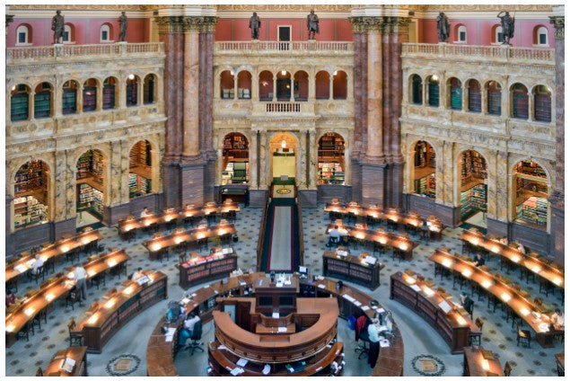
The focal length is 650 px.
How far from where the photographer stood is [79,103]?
3166cm

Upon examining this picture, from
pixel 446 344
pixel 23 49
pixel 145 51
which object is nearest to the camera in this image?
pixel 446 344

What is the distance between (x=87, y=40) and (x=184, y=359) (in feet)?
68.7

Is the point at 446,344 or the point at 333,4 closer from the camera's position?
the point at 446,344

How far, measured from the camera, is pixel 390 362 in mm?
18188

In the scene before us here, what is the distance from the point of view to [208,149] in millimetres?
36750

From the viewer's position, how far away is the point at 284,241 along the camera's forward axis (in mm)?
31328

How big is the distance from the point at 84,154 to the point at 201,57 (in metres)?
8.58

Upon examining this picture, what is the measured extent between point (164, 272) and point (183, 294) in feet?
8.15

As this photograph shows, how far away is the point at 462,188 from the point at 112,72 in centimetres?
1929

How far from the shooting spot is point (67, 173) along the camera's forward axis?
31.6 metres

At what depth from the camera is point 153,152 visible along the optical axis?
35.8m

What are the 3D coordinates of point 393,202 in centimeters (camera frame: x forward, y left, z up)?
(3625, -603, -67)

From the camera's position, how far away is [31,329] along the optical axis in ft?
72.3

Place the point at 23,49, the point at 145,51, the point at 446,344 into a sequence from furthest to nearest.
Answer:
1. the point at 145,51
2. the point at 23,49
3. the point at 446,344

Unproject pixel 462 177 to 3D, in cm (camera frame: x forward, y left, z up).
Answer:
(3703, -1008, 74)

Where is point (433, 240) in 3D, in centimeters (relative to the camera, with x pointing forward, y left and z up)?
(3161, -717, -241)

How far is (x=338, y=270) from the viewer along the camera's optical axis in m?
27.0

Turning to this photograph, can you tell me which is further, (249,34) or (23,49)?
(249,34)

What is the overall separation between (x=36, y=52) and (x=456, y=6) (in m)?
21.8

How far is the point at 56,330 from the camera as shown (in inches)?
877

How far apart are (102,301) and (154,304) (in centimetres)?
254

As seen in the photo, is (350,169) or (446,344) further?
(350,169)
